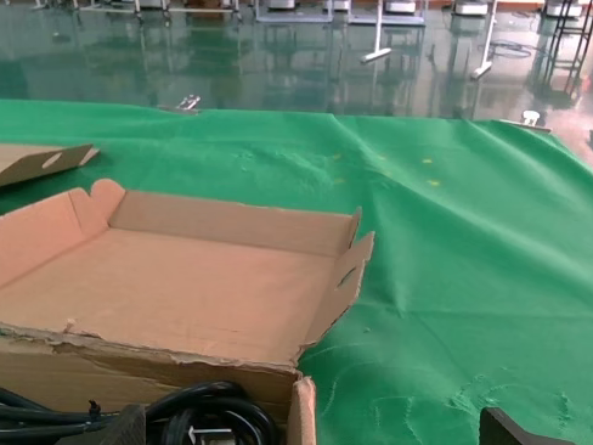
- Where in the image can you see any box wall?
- 306,441
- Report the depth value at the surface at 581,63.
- It's about 3.38 metres away.
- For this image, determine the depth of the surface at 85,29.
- Approximately 4.35 metres.
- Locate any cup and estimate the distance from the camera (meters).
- I can't see the cup here.
